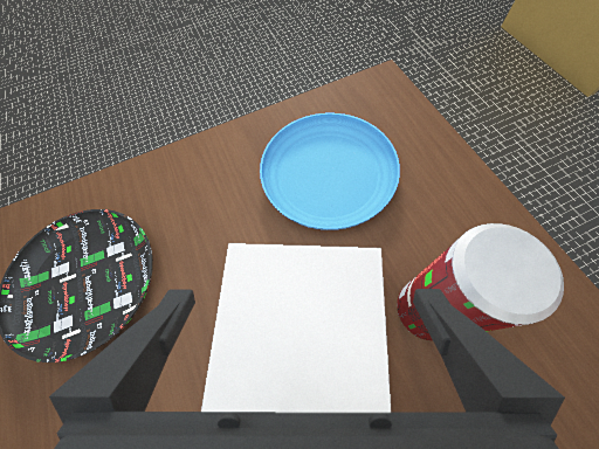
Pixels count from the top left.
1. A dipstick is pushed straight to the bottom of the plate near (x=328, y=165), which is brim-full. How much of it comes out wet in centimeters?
about 1.6 centimeters
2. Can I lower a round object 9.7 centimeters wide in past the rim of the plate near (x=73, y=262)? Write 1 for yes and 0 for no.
1
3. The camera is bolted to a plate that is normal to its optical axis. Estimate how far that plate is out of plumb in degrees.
about 65 deg
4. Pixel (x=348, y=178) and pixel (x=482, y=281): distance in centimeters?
about 20.2 centimeters
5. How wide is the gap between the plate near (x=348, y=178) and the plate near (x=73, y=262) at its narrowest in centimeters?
about 12.5 centimeters
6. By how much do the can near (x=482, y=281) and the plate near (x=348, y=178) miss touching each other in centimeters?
about 6.9 centimeters
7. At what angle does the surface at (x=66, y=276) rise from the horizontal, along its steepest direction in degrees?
about 0 deg
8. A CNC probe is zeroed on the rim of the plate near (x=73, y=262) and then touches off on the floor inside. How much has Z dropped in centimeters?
about 1.4 centimeters
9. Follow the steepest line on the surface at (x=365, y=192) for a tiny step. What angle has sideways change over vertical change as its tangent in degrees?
about 89 deg
